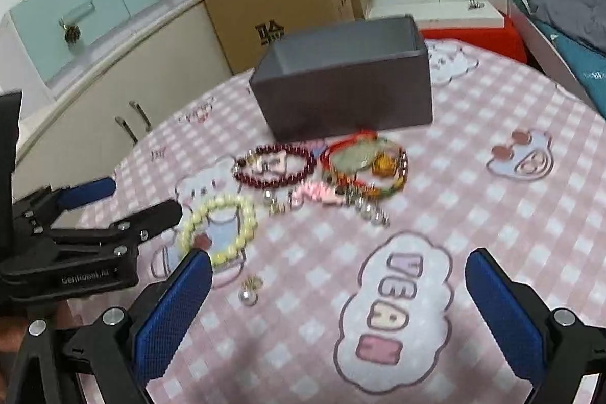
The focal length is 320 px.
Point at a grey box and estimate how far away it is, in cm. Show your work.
Pixel: (337, 79)
Edge pixels: (252, 91), (429, 67)
Size in the image = √((429 − 252)² + (91 − 67)²) = 179 px
Actual size ≈ 13.8 cm
Depth = focal length × actual size ÷ size in the image = 320 × 13.8 ÷ 179 = 24.7 cm
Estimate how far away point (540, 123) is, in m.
0.228
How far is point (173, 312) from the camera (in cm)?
7.5
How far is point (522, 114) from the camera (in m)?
0.241
